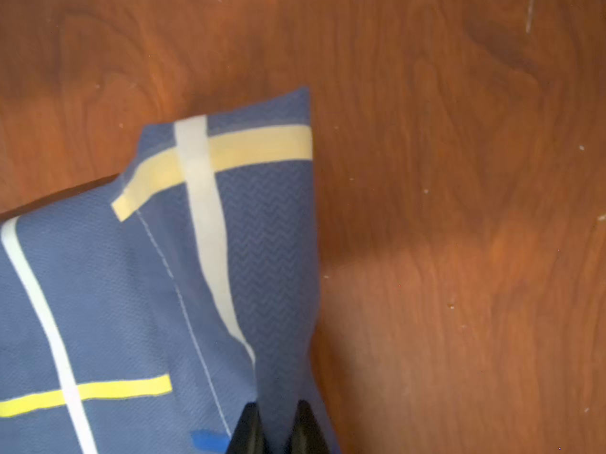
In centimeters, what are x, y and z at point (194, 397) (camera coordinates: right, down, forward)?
(-5.5, 8.0, 15.5)

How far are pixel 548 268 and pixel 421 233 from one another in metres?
0.058

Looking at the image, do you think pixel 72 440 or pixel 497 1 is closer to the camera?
pixel 497 1

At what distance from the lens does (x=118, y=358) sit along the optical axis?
0.509ft

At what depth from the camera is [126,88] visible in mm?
151

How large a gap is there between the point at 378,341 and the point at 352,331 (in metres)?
0.013

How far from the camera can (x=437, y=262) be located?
0.153 m

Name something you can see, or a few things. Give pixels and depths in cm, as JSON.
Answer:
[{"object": "navy-blue cloth pillowcase", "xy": [35, 328], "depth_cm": 15.8}]

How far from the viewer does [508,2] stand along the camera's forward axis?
0.141m

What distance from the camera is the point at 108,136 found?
15.3cm

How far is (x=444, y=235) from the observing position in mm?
152

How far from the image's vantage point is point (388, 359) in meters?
0.159

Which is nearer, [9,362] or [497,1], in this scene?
[497,1]

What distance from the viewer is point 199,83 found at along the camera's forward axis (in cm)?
14.9

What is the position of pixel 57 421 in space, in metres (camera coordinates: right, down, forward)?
(-0.136, 0.100, 0.164)

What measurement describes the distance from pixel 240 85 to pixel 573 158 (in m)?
0.148

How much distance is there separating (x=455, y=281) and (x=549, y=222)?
46mm
